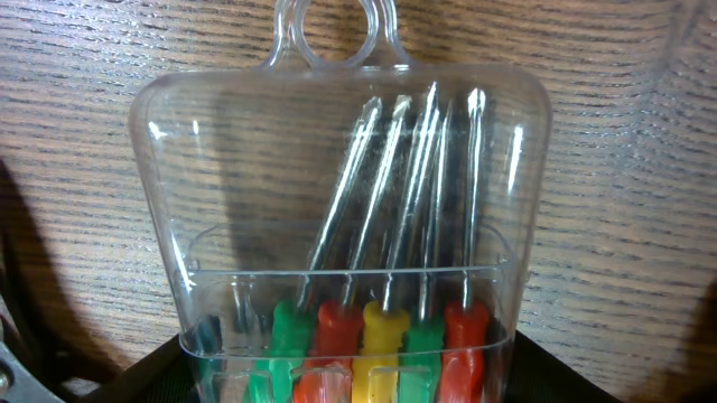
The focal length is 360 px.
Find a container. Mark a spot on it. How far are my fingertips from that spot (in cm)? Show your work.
Where the fingertips would meet: at (354, 333), depth: about 9.5 cm
Container: at (342, 174), depth: about 8.3 cm
Ahead = object depth - fingertip depth = 8.3 - 9.5 = -1.2 cm
Right of the fingertips: about -0.3 cm
Down from the fingertips: about -4.1 cm
Distance = sqrt(ahead^2 + right^2 + down^2) = sqrt((-1.2)^2 + (-0.3)^2 + (-4.1)^2) = 4.3 cm
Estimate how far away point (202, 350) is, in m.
0.08
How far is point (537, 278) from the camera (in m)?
0.09
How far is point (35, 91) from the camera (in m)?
0.08
